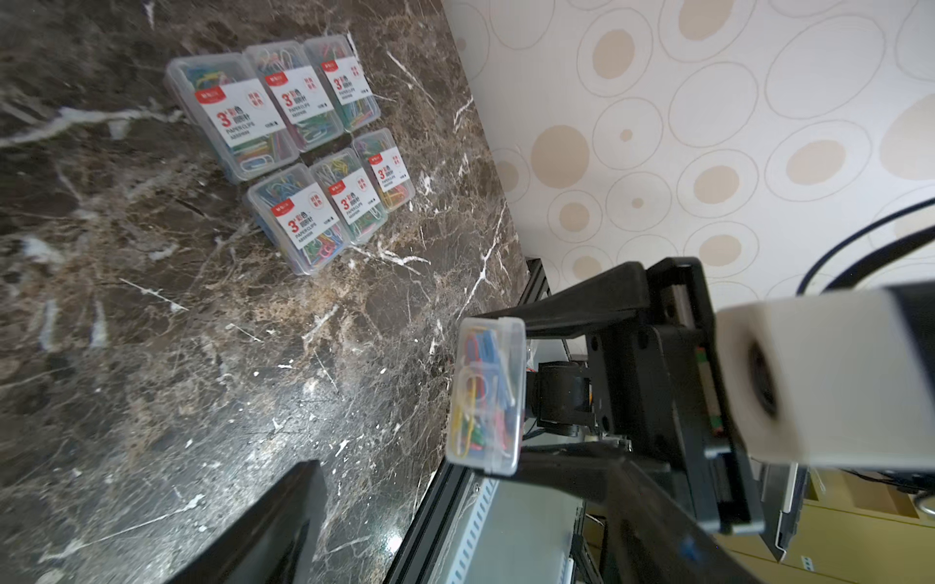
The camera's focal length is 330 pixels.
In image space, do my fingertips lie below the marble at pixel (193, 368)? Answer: Yes.
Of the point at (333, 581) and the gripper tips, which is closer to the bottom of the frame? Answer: The point at (333, 581) is nearer the bottom of the frame than the gripper tips.
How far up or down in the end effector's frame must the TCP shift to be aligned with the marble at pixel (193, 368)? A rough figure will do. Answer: The gripper should go 5 cm down.
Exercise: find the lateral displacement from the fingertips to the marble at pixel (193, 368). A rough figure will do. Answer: For the marble at pixel (193, 368): 17 cm left.
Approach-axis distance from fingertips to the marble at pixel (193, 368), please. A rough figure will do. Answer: About 10 cm along the axis.
